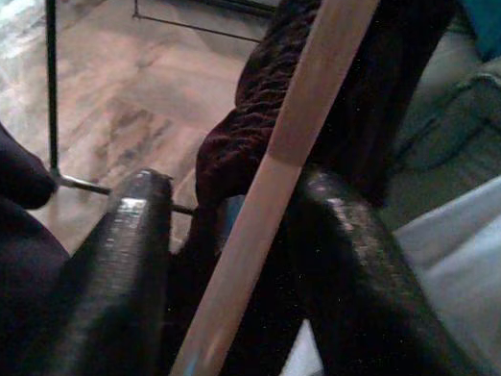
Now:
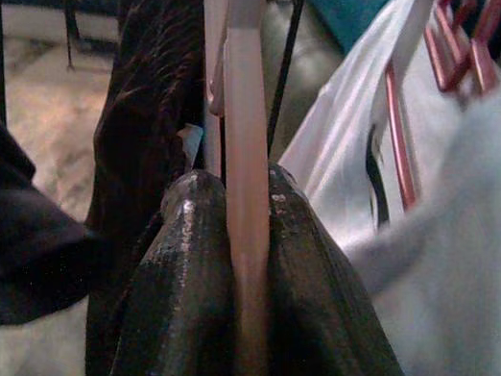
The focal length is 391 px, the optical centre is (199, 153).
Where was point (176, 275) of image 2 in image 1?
on the gripper
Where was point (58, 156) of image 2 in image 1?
[113, 115]
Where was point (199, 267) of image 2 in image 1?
on the gripper
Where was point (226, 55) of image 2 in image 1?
moved
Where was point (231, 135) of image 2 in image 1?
moved
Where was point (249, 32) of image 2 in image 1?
moved
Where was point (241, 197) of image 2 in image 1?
moved
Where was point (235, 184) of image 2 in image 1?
moved
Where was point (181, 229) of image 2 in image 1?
on the gripper
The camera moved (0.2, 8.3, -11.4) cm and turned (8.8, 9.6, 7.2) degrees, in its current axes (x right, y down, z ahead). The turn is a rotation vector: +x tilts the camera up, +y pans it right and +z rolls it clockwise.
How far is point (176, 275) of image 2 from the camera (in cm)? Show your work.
Same point in image 1: it moves with the camera, so can't triangulate
Depth by eye ≈ 5.8 cm
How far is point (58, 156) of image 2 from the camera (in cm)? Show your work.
Same point in image 1: (113, 115)
Lens distortion: small
With the camera's turn undone = (113, 115) rotated by (-8.8, -9.6, -7.2) degrees = (41, 191)
Disparity in y = 191 − 156 = 35 px
Pixels from centre = 191 − 153 = 38 px
Depth = (focal length × move down − pixels from centre × move ahead) / disparity = (391 × 8.3 − 38 × (-11.4)) / 35 = (3245.3 − (-433.2)) / 35 = 3678.5 / 35 = 105.1 cm
